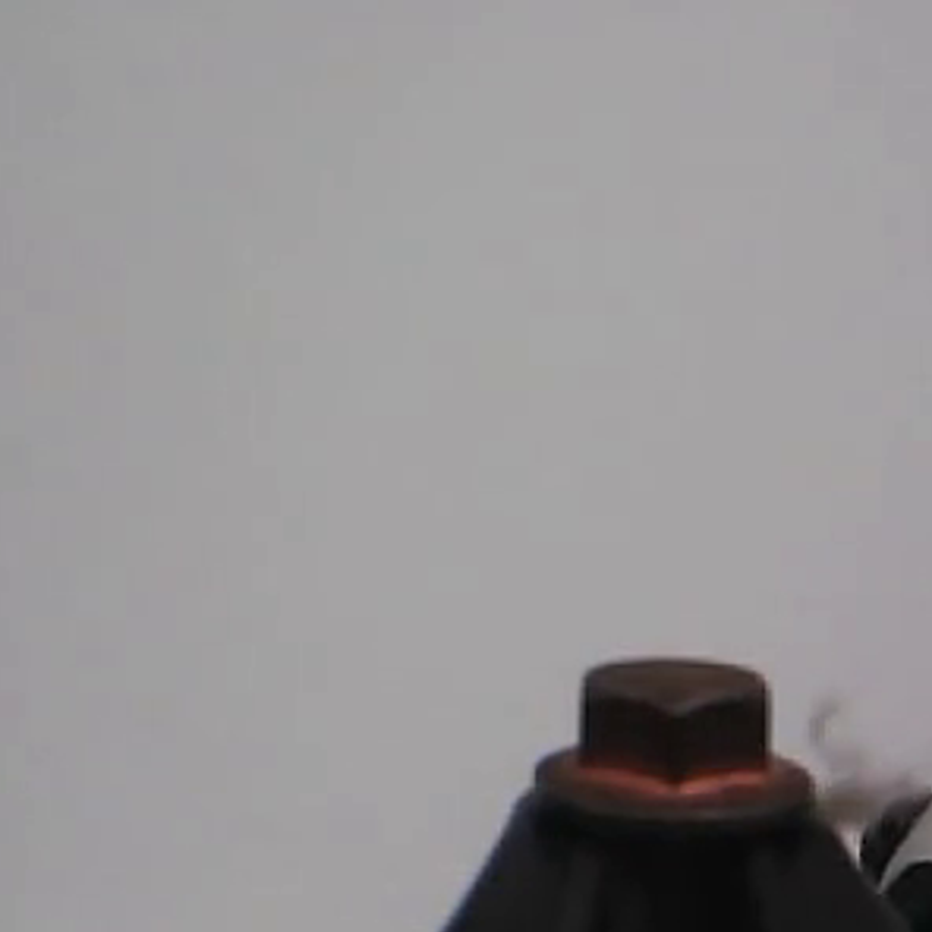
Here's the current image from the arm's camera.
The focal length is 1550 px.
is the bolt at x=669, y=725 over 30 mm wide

No.

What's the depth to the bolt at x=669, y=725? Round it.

The depth is 11 cm.

